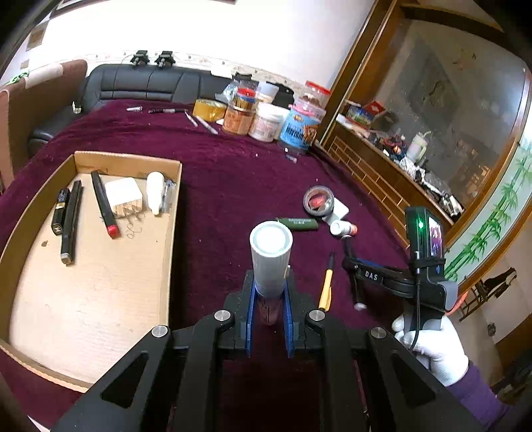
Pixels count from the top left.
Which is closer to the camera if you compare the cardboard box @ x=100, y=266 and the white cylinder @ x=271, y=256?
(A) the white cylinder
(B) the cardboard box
A
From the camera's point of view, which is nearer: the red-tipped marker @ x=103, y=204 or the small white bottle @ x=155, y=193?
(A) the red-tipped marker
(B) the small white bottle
A
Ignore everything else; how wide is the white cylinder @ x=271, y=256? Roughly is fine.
15 millimetres
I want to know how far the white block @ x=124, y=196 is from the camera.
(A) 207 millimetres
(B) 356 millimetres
A
